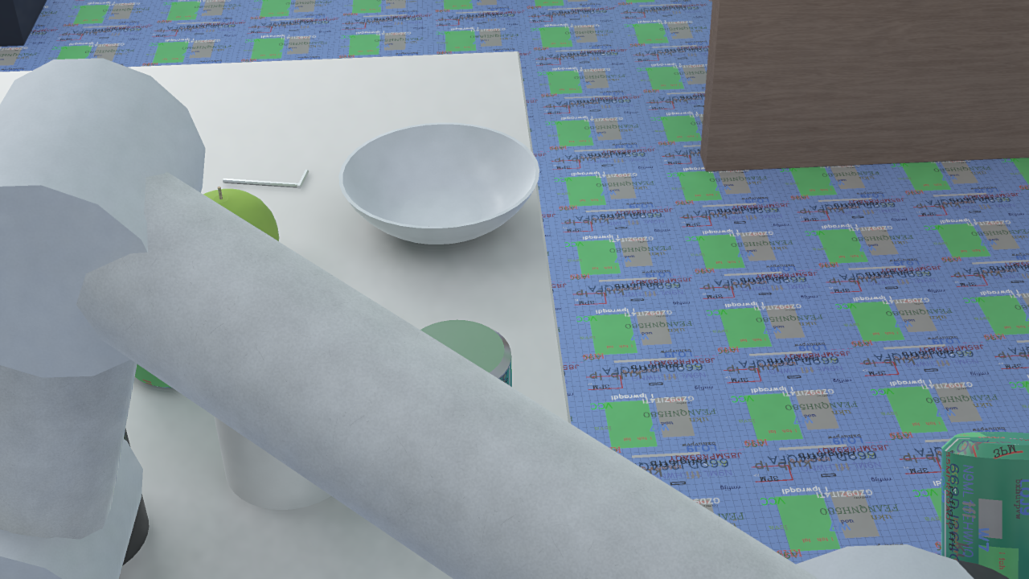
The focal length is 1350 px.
What's the z-distance of the bowl located at (439, 181) from the camera?
1) 2.22 metres
2) 4.27 metres
3) 1.15 metres
3
Is the hex key located at (267, 182) or is the spot at pixel (994, 38) the farther one from the camera?
1) the hex key located at (267, 182)
2) the spot at pixel (994, 38)
2
Order the spot at pixel (934, 513) and the spot at pixel (75, 47) by distance to the camera: which is closest?
1) the spot at pixel (934, 513)
2) the spot at pixel (75, 47)
1
Measure the straight-line distance from the hex key located at (267, 182) to the bowl located at (439, 181).
1) 0.23 metres
2) 0.15 metres
2
